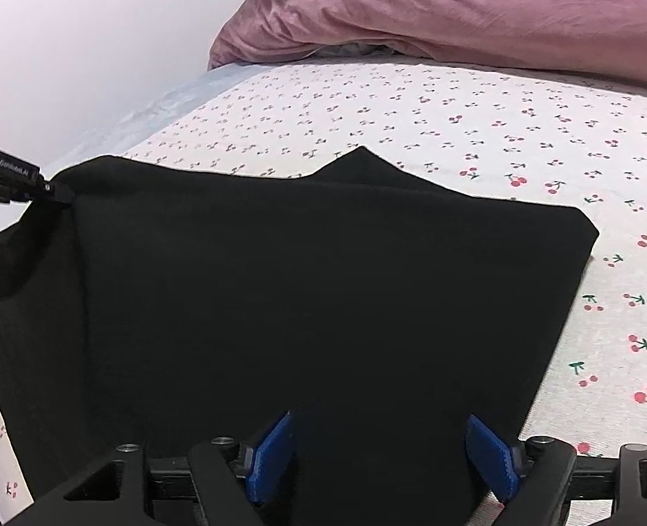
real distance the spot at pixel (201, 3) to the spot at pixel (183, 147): 120.9 cm
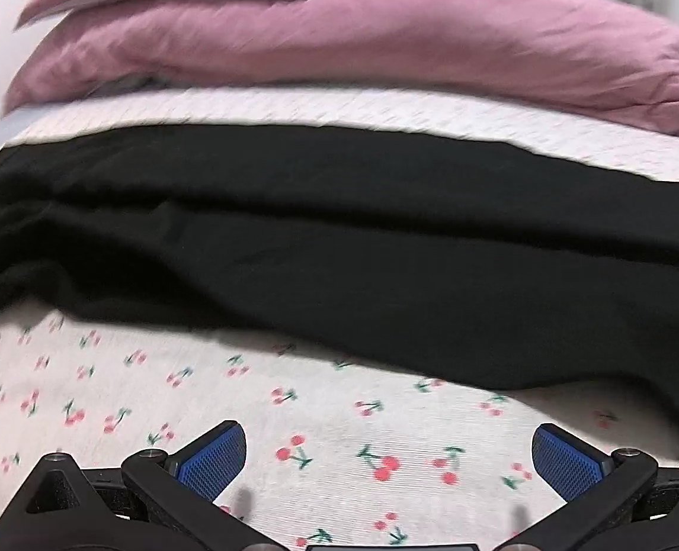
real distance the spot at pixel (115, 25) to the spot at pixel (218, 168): 58.7 cm
